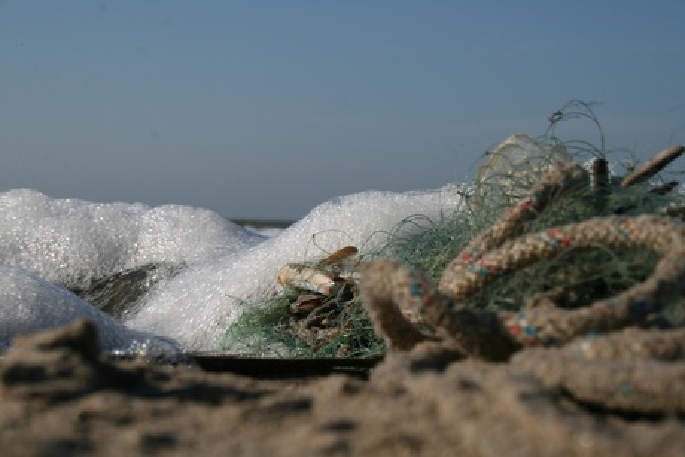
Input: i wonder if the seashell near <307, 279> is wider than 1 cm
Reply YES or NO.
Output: YES
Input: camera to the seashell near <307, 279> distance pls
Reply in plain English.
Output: The camera is separated from the seashell near <307, 279> by 174.7 cm.
